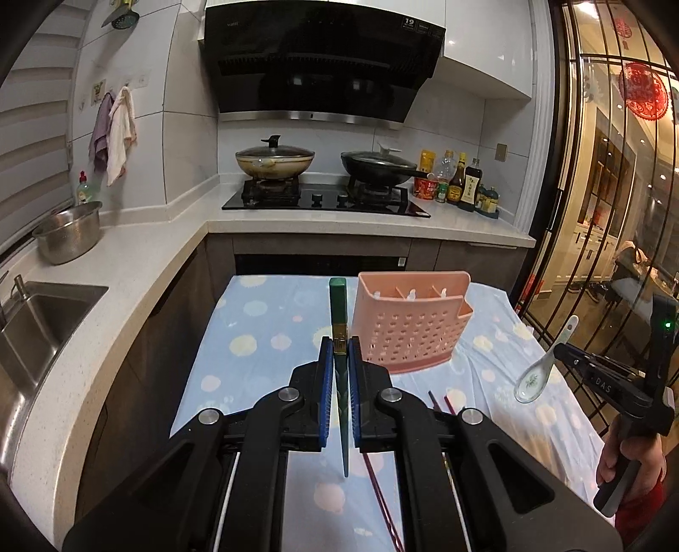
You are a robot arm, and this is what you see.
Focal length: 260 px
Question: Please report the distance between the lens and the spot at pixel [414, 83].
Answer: About 86.6 centimeters

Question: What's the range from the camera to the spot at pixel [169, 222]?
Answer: About 67.8 centimeters

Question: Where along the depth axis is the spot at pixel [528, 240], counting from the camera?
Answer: About 92.1 centimeters

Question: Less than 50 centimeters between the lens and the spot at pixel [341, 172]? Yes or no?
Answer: No

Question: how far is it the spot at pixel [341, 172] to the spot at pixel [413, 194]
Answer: About 38.4 centimeters

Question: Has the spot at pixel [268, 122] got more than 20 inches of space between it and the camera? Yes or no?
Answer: Yes

